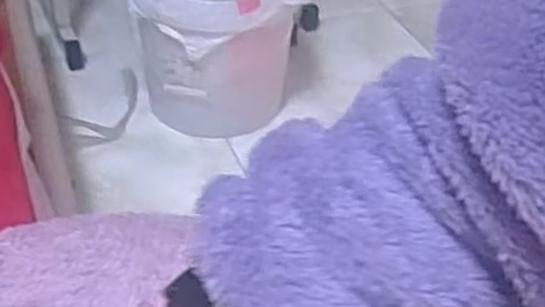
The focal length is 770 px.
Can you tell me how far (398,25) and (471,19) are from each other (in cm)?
153.7

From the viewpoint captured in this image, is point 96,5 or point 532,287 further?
point 96,5

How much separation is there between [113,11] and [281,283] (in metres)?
1.452

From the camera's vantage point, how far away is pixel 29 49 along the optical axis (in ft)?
4.417

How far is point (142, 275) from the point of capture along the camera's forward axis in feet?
1.448

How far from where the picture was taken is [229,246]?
0.928ft

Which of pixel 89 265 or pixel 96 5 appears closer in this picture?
pixel 89 265

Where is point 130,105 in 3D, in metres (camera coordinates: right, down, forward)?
(-0.253, -0.084, 1.392)

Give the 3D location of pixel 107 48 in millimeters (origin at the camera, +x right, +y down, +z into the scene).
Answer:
(-324, -204, 1533)

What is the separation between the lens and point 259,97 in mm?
1321

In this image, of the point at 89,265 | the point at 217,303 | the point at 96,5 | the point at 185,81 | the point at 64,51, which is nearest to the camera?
the point at 217,303

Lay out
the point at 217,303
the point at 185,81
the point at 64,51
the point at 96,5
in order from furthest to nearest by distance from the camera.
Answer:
the point at 96,5, the point at 64,51, the point at 185,81, the point at 217,303

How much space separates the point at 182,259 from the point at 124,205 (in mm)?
740

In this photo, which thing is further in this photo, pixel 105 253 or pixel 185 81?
pixel 185 81

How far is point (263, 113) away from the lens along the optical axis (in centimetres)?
135.1

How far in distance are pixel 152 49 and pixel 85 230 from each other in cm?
83.0

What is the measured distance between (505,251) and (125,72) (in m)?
1.275

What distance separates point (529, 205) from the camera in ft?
0.760

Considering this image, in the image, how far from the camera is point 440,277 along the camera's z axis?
10.75 inches

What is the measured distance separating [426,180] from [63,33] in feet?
4.372

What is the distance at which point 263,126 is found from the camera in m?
1.349

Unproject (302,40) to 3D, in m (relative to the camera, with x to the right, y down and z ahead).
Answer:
(0.063, -0.236, 1.650)

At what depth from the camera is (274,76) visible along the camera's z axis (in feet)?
4.327
